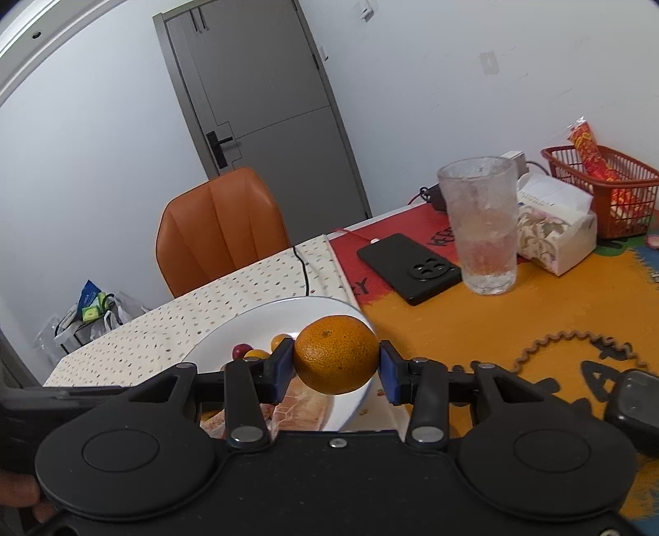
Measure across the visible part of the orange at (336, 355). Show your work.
Physical span ≈ 3.5 cm
Endpoints: (336, 315), (336, 394)
Span in the image = 394 − 315 = 79 px
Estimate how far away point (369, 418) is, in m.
0.21
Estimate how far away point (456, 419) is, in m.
0.19
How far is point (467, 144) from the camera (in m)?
0.78
